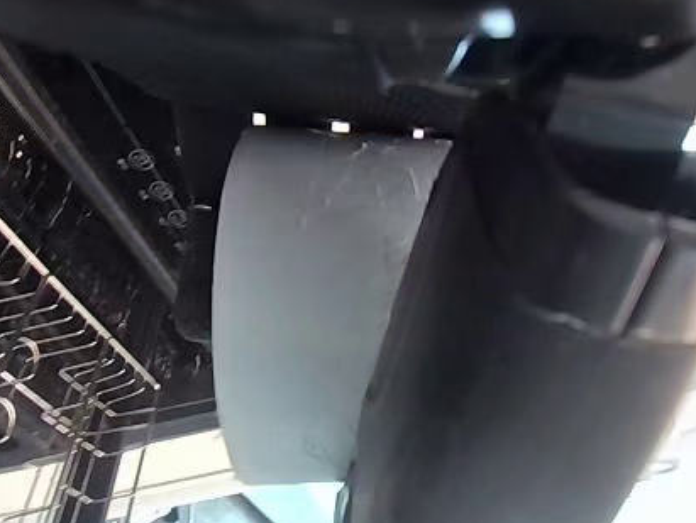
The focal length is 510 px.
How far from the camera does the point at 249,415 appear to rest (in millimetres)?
89

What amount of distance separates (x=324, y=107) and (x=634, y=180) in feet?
0.17

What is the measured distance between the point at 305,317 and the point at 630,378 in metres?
0.05

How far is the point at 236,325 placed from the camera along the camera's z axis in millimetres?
85

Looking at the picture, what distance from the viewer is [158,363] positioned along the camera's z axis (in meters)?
0.53

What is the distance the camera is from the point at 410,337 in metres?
0.06

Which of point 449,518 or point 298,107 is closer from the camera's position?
point 449,518

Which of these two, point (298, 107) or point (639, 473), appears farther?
point (298, 107)

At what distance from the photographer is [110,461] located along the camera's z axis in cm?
55.7

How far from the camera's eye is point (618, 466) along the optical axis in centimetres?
5.3

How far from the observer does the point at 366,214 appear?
8.6 centimetres

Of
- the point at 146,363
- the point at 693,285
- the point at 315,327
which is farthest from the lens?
the point at 146,363

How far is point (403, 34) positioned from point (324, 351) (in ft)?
0.17

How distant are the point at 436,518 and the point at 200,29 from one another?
2.36 inches

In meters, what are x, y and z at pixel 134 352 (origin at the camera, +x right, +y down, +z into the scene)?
(-0.202, 0.087, 0.515)

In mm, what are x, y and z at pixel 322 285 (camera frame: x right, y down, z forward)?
(-4, 4, 84)

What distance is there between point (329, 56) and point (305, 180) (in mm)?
34

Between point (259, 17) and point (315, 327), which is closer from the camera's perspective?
point (259, 17)

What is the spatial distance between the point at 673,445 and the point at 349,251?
0.08 meters

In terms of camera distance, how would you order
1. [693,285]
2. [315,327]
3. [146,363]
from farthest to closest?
1. [146,363]
2. [315,327]
3. [693,285]

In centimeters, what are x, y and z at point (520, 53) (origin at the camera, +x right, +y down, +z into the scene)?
(1.8, -2.1, 5.1)

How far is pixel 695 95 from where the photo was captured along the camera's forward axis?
47 millimetres

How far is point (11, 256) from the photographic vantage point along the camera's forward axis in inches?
17.13
